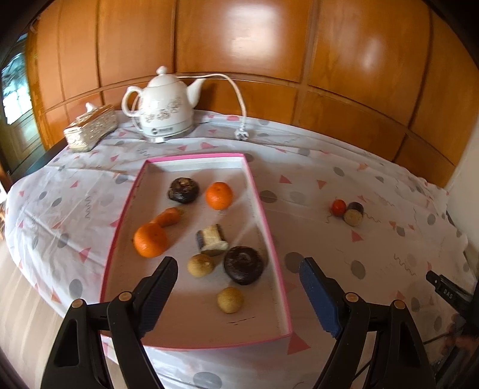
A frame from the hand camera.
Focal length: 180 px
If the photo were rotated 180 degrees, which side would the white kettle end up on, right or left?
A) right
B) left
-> A) right
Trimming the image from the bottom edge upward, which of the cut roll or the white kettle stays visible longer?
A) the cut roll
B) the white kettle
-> B) the white kettle
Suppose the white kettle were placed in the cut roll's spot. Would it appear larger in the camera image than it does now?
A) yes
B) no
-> A) yes
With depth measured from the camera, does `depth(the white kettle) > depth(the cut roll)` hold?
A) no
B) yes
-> B) yes
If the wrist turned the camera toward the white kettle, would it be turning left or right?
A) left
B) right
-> A) left
